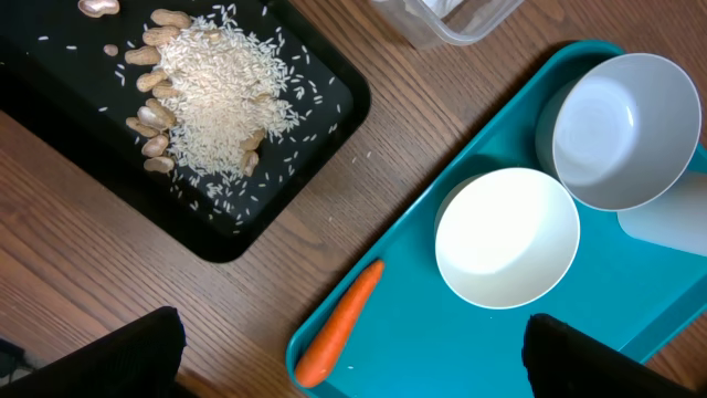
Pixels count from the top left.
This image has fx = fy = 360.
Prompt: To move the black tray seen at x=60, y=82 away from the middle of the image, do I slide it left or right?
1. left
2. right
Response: 1

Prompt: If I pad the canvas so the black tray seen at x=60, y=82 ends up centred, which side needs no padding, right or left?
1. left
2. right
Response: 2

